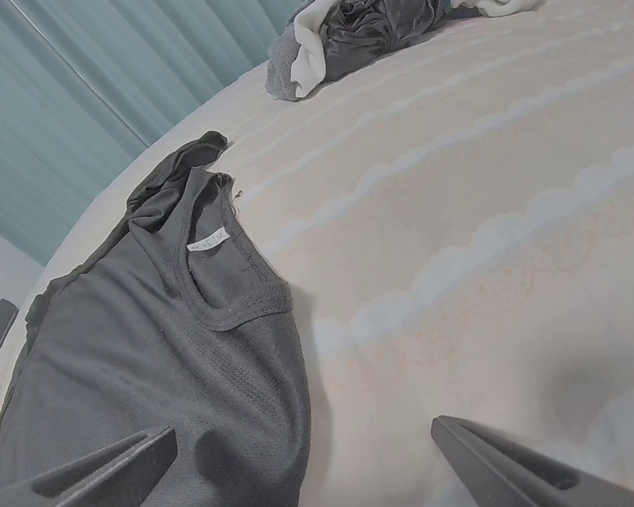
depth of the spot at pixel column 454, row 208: 5 in.
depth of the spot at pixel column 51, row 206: 62 in.
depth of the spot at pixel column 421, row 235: 5 in.
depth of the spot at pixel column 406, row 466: 3 in.
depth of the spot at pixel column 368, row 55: 13 in.
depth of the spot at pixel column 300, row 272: 6 in.
